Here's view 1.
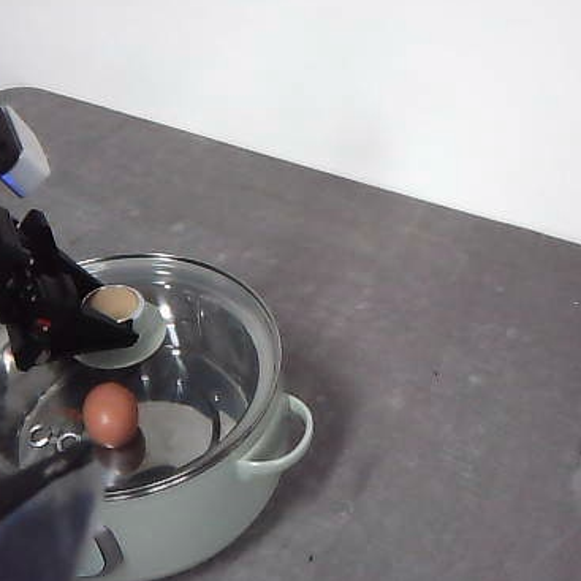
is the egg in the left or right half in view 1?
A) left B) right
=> A
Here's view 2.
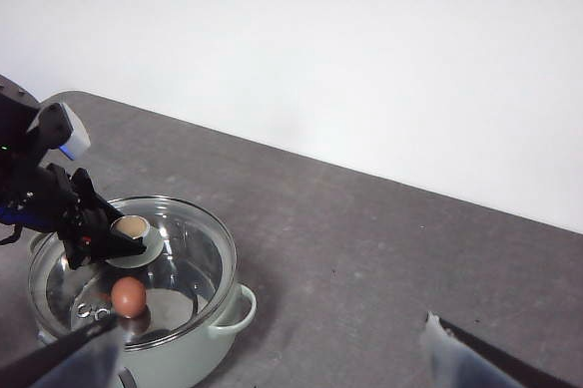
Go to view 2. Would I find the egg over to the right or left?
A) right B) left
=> B
